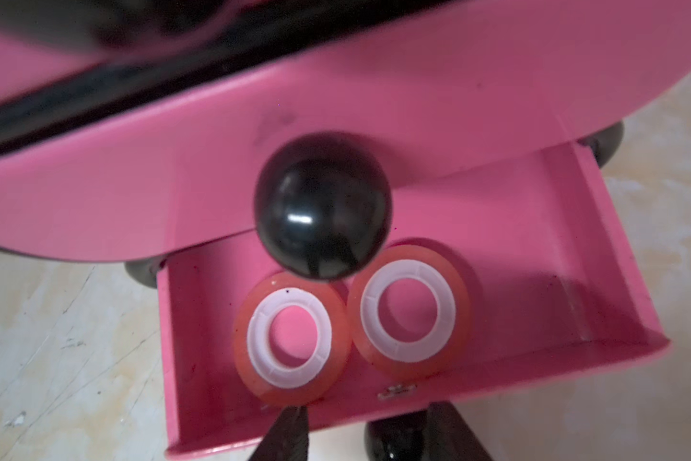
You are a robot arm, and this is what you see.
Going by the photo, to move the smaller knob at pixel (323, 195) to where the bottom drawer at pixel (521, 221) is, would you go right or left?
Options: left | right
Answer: right
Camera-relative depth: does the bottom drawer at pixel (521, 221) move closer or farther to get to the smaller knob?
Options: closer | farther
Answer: closer
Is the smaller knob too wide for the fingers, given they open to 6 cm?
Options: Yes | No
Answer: No
